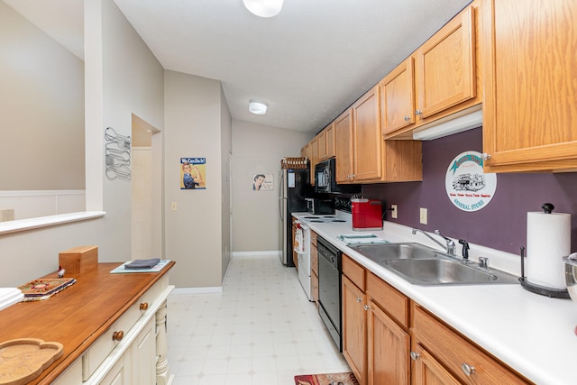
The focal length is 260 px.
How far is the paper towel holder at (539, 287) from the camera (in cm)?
101.9
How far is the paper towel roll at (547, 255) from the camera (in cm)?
102.1
